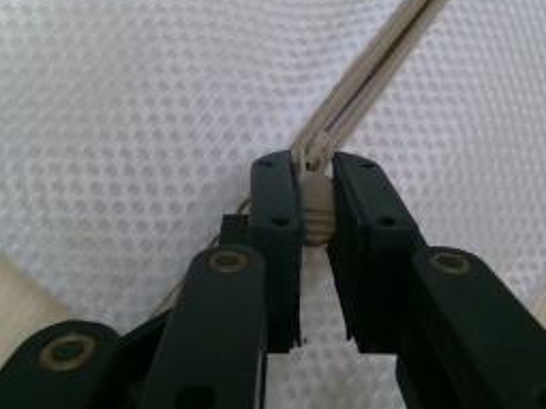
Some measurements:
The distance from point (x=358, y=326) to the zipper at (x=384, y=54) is 0.091 meters.
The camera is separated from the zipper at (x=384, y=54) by 0.139 meters.
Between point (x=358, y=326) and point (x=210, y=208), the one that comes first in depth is point (x=358, y=326).
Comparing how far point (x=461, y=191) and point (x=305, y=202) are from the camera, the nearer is point (x=305, y=202).
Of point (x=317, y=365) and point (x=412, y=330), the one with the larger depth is point (x=317, y=365).
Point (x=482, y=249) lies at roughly 0.138 meters from the camera.
